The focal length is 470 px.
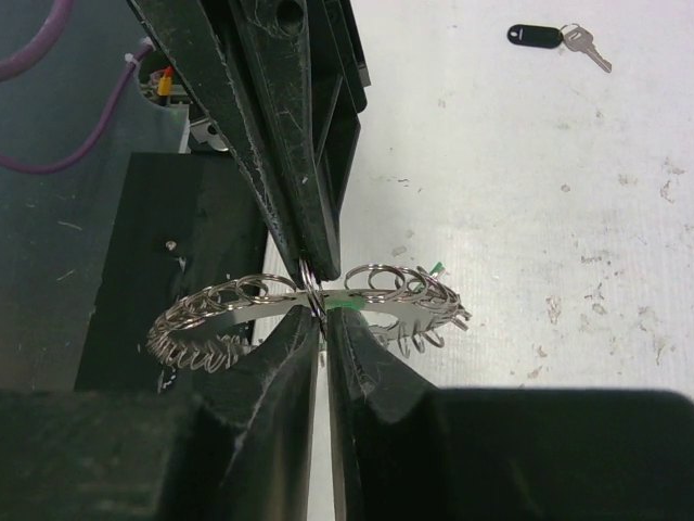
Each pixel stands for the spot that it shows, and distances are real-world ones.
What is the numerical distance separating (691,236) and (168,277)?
413 millimetres

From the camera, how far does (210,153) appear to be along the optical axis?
0.41 metres

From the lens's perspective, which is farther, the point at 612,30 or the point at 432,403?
the point at 612,30

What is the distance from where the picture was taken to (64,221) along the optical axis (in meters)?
0.41

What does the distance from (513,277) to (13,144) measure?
471mm

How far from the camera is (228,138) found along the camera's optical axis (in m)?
0.15

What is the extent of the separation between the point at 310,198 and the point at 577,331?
0.28 meters

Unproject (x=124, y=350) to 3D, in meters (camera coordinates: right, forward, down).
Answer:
(-0.177, 0.367, 0.071)

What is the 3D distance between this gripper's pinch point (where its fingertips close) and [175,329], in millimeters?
78

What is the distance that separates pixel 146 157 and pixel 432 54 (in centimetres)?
27.7

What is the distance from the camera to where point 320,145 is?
15.8cm

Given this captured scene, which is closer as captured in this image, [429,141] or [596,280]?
[596,280]

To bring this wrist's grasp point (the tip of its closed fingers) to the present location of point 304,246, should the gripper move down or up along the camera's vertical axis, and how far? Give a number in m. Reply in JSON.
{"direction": "up", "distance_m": 0.022}

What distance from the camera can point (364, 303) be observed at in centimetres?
17.2

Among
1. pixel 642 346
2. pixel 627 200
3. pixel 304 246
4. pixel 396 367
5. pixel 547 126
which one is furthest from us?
pixel 547 126

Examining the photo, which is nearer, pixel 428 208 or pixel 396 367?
pixel 396 367

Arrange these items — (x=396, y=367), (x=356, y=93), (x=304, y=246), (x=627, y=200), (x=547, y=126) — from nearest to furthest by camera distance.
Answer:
(x=396, y=367) → (x=304, y=246) → (x=356, y=93) → (x=627, y=200) → (x=547, y=126)

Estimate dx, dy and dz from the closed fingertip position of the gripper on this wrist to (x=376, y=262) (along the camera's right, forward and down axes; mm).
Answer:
(32, 228, -17)

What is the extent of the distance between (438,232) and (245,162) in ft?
0.84

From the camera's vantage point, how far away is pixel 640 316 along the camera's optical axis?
0.35 metres

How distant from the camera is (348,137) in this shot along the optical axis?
0.19m

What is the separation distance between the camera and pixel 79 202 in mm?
412

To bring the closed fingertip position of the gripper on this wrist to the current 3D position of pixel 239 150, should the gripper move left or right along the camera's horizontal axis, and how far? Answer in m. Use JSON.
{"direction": "left", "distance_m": 0.025}

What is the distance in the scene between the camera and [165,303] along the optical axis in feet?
1.24

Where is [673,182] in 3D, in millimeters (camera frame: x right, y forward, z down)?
(260, 380, -62)

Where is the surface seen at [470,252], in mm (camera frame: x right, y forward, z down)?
(97, 375, -6)

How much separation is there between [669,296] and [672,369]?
53 millimetres
